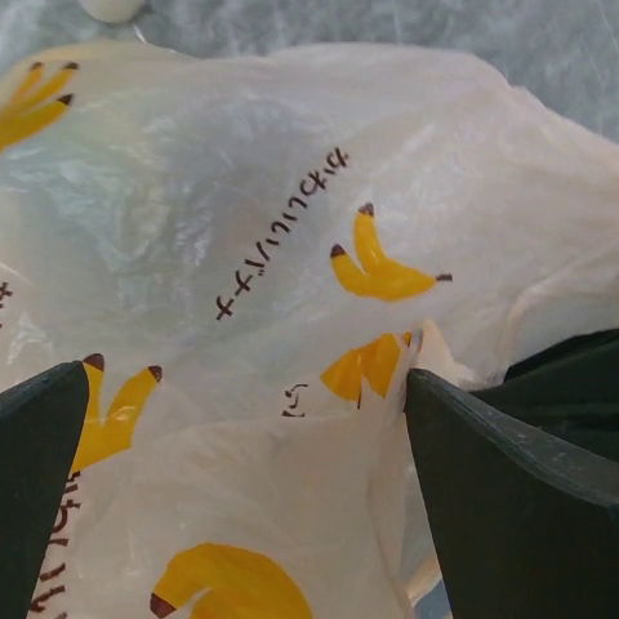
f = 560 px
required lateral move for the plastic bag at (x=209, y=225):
left
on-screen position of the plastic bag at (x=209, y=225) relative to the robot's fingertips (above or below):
above
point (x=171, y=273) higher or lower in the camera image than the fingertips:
higher
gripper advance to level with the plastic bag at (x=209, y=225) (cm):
8.0
